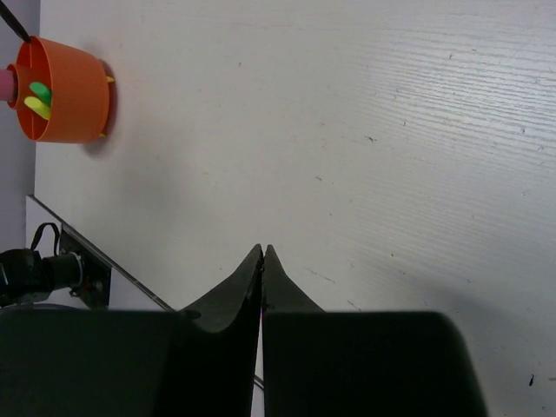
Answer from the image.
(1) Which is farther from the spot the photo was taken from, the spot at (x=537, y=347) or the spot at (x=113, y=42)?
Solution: the spot at (x=113, y=42)
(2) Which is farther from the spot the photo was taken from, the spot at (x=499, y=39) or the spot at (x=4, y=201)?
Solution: the spot at (x=4, y=201)
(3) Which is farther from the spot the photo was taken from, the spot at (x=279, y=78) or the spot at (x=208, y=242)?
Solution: the spot at (x=208, y=242)
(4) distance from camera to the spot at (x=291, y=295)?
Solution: 89 millimetres
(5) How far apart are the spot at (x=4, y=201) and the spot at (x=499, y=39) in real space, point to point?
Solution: 951 millimetres
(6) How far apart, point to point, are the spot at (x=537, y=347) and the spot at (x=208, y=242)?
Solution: 342 millimetres
